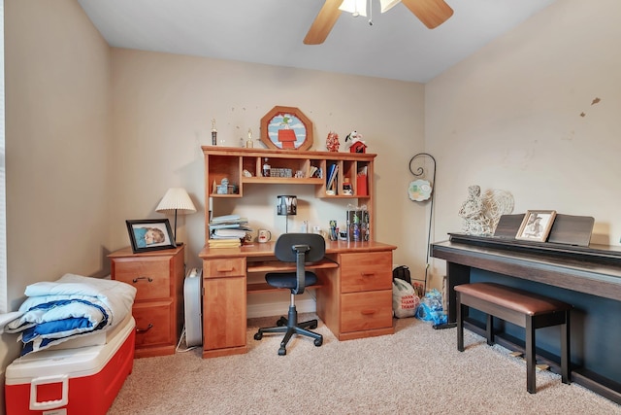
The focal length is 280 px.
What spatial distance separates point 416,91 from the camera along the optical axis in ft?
10.8

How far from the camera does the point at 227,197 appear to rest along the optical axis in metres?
2.64

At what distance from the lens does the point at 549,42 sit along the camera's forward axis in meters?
2.04

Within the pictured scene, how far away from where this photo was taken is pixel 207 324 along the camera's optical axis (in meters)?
2.04

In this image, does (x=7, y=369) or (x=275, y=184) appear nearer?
(x=7, y=369)

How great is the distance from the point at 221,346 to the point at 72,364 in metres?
0.94

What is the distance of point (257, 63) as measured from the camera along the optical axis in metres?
2.79

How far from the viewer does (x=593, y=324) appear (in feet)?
5.59

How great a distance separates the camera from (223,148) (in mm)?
2393

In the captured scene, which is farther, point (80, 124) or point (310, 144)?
point (310, 144)

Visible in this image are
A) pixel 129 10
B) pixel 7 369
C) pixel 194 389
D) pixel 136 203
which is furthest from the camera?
pixel 136 203

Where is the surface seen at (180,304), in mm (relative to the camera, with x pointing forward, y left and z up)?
(2453, 1148, -860)

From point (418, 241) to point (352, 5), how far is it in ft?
8.26

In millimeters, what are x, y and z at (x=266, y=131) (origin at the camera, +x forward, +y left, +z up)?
(2760, 440, 755)

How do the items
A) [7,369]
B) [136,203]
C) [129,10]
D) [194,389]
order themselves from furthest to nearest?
[136,203]
[129,10]
[194,389]
[7,369]

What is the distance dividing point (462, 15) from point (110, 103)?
9.88 ft

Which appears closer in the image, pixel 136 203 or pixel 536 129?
pixel 536 129

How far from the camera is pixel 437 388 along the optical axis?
1.67m

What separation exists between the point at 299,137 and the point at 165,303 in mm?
1910

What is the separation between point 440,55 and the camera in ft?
8.84

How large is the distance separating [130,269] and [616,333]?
311 cm

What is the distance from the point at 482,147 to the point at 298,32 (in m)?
1.95

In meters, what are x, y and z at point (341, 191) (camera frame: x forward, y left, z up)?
(2.76, -0.30, 0.15)
